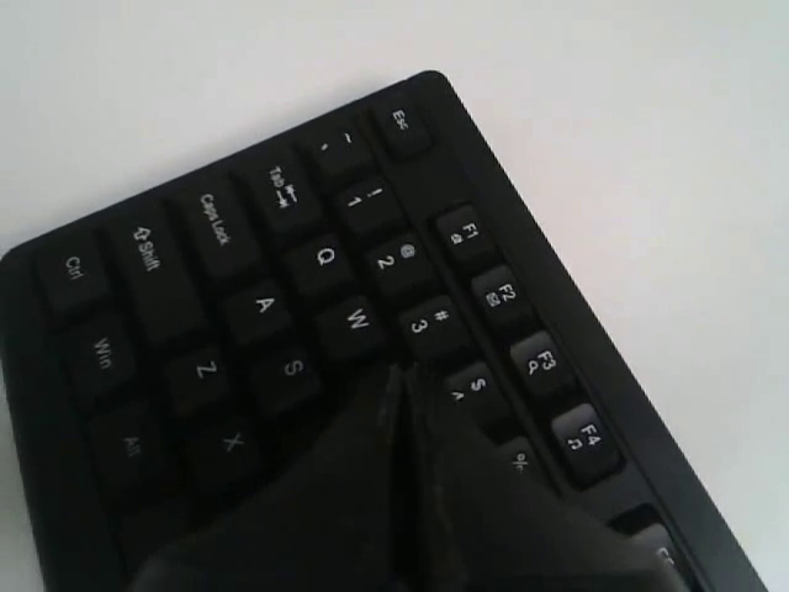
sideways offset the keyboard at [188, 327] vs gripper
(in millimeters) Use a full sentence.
The TCP must translate sideways to align with the keyboard at [188, 327], by 53 mm left.

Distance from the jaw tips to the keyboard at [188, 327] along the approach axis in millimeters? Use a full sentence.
Counting only the direction the gripper points, the keyboard at [188, 327] is ahead of the jaw tips by 38 mm.

